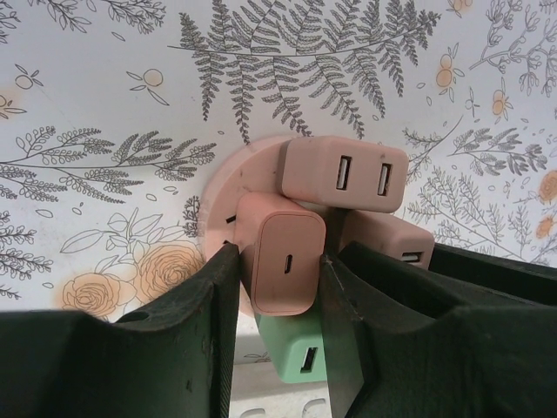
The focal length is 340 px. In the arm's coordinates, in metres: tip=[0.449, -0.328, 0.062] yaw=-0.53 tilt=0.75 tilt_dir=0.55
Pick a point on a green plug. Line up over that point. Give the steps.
Green plug: pixel (301, 353)
Going straight down, the gripper lands at: (278, 252)
Offset right in the picture: about 0.002 m
Offset up in the picture: about -0.036 m
Picture right, in the arm's axes = (cos(yaw), sin(yaw)) = (cos(-0.53), sin(-0.53)) = (0.863, -0.506)
Picture up, in the arm's axes = (-sin(yaw), cos(yaw)) = (0.506, 0.863)
Move = offset right * picture right + offset up * picture up = 0.002 * (0.863, -0.506) + (-0.036) * (0.506, 0.863) = (-0.016, -0.032) m
New position = tip + move = (0.449, -0.328) + (-0.016, -0.032) = (0.433, -0.360) m
Distance to move = sqrt((-0.016)^2 + (-0.032)^2) = 0.036 m
Lined up already (within 0.02 m)? 0.036 >= 0.02, so no
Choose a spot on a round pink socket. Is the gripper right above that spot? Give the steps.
Round pink socket: pixel (224, 187)
Going straight down, the gripper lands at: (278, 252)
Offset right in the picture: about -0.015 m
Offset up in the picture: about 0.025 m
Picture right, in the arm's axes = (cos(yaw), sin(yaw)) = (cos(-0.53), sin(-0.53)) = (0.863, -0.506)
Picture up, in the arm's axes = (-sin(yaw), cos(yaw)) = (0.506, 0.863)
Move = offset right * picture right + offset up * picture up = -0.015 * (0.863, -0.506) + 0.025 * (0.506, 0.863) = (0.000, 0.029) m
New position = tip + move = (0.449, -0.328) + (0.000, 0.029) = (0.449, -0.299) m
Distance to move = sqrt(0.000^2 + 0.029^2) = 0.029 m
Lined up (within 0.02 m)? 0.029 >= 0.02, so no
